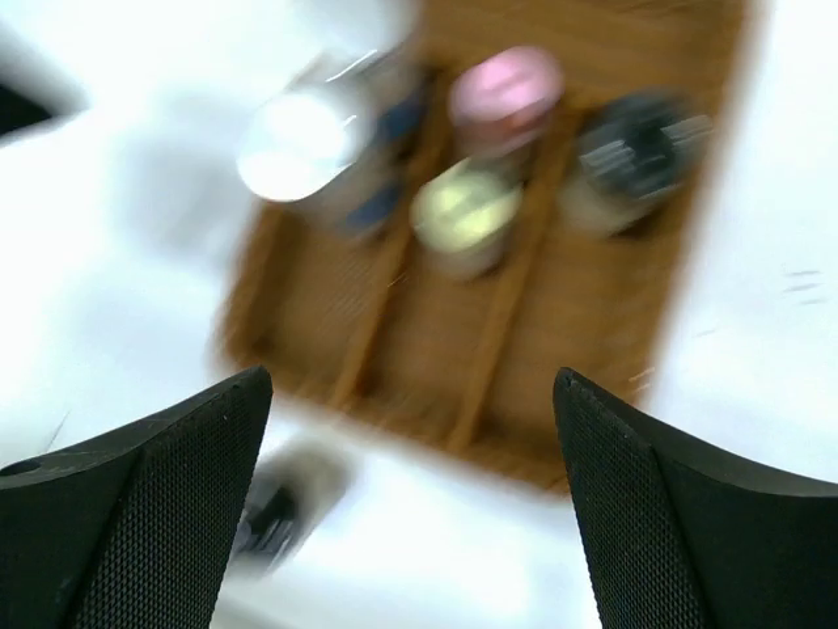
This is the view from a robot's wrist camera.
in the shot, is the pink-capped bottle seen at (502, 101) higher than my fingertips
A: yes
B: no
A: yes
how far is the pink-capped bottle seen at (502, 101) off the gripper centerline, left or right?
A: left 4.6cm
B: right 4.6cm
B: right 4.6cm
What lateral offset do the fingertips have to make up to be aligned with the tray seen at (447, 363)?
right 1.8cm
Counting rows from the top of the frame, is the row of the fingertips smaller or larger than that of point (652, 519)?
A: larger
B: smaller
B: smaller
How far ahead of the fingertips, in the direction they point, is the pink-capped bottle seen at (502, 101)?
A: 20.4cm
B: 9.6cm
A: 20.4cm
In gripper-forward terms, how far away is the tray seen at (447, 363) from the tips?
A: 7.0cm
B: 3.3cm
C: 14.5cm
C: 14.5cm
